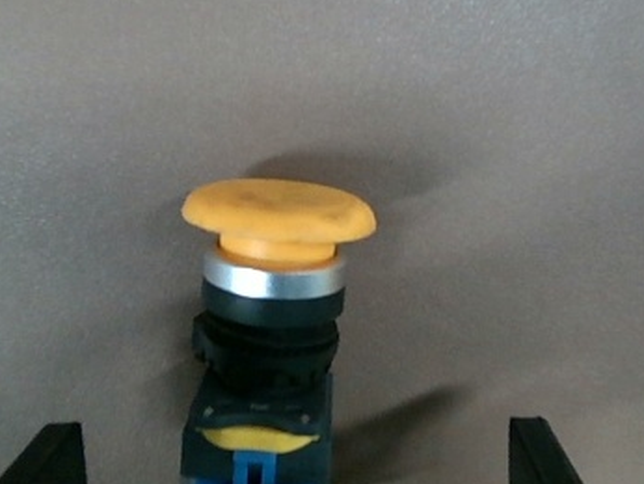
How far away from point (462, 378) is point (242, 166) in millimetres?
72

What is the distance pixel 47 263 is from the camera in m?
0.17

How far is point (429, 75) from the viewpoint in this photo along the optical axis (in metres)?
0.16

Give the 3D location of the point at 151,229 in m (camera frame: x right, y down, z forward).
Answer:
(-0.039, -0.003, 0.168)

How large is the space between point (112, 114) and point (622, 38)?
11.5cm

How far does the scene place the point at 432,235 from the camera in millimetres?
166

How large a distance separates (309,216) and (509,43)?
60 millimetres

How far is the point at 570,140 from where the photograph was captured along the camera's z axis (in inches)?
6.28

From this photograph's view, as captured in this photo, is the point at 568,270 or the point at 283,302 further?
the point at 568,270

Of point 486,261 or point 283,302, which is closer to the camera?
point 283,302

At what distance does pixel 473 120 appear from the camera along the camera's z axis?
0.523 ft

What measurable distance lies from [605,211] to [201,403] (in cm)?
9.8

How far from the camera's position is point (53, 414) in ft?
0.59

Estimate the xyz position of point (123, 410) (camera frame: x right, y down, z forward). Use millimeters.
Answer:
(-47, 40, 179)

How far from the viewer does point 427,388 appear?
0.17 m

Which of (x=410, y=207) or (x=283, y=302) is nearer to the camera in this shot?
(x=283, y=302)

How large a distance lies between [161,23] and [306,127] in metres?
0.04

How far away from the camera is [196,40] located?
15.7 cm

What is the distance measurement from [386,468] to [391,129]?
0.270ft

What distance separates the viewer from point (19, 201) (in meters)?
0.17

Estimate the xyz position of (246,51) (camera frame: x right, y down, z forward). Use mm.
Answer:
(-17, -42, 157)
